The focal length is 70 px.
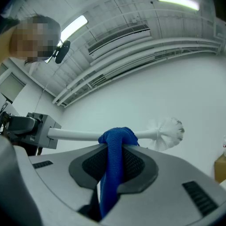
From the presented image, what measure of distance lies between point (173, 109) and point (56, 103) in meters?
3.056

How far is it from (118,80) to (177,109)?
4.150 feet

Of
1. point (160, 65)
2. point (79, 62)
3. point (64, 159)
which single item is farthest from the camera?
point (79, 62)

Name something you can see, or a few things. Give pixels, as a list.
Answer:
- cloth [116, 145]
- handle [78, 134]

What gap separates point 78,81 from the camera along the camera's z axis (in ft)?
5.392

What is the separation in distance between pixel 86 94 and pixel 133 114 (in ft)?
4.647

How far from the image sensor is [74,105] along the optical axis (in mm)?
1897

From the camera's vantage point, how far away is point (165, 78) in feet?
2.843

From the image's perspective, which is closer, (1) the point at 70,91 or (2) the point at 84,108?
(2) the point at 84,108

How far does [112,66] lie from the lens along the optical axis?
1187 millimetres

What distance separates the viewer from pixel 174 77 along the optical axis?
30.52 inches

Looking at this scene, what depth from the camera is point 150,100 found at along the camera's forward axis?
84.3 centimetres

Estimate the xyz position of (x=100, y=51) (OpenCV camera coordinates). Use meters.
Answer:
(-0.254, -1.201, 1.022)

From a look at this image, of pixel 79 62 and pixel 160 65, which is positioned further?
pixel 79 62

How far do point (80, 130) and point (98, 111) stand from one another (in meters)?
0.542

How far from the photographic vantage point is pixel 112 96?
126.4cm

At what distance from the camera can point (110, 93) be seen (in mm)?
1334

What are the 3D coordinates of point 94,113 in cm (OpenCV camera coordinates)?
(-35.5, 1.3, 127.0)
